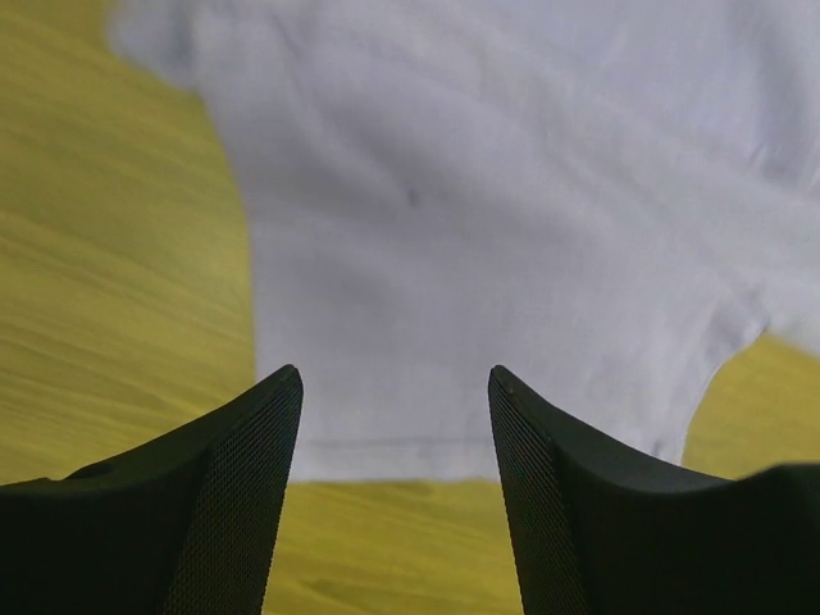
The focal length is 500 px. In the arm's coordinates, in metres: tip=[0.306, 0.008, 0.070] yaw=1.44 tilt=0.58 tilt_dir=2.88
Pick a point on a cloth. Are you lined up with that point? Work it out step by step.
Cloth: at (554, 191)
Going straight down, the gripper lands at: (386, 318)
Offset right in the image ≈ 0.065 m
Offset up in the image ≈ 0.049 m
Image right, in the arm's axes = (cos(yaw), sin(yaw)) = (cos(1.44), sin(1.44)) = (0.130, 0.991)
Image up, in the arm's axes = (-sin(yaw), cos(yaw)) = (-0.991, 0.130)
Move = offset right × image right + offset up × image up = 0.065 × (0.130, 0.991) + 0.049 × (-0.991, 0.130) = (-0.040, 0.071) m
Target = tip + move = (0.306, 0.008) + (-0.040, 0.071) = (0.266, 0.079) m
Distance to move = √((-0.040)² + 0.071²) = 0.081 m
Lined up (within 0.02 m)? 0.081 ≥ 0.02, so no
